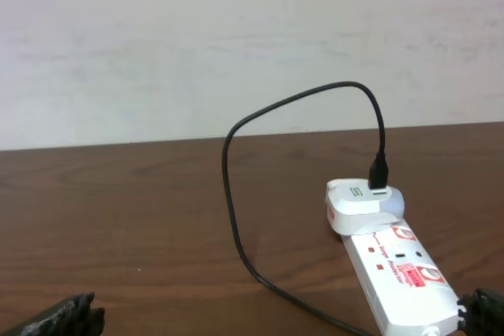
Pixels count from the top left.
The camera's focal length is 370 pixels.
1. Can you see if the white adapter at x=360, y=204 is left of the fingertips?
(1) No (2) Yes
1
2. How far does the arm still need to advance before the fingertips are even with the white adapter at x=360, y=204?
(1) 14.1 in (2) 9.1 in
2
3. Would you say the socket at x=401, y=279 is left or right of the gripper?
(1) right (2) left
1
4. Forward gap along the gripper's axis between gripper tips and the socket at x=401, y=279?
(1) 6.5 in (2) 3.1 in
1
